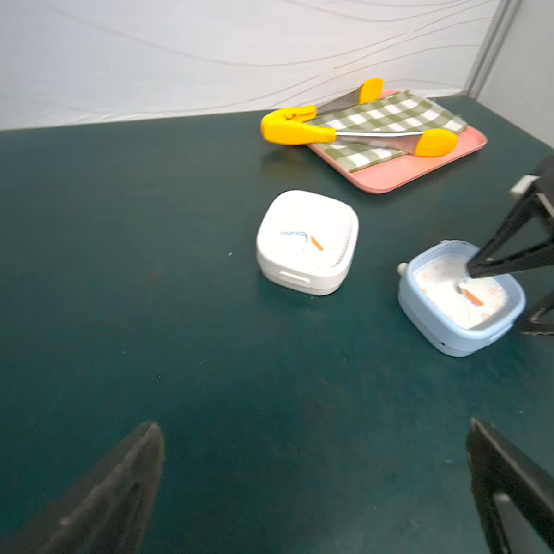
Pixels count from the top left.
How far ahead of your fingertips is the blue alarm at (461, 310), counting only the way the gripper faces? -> 0.159 metres
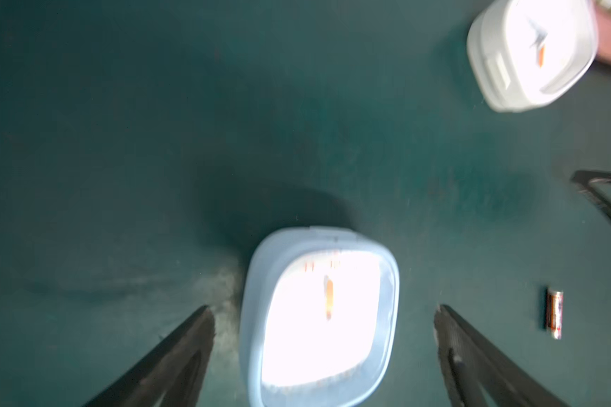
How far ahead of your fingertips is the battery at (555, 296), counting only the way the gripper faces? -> 0.124 metres
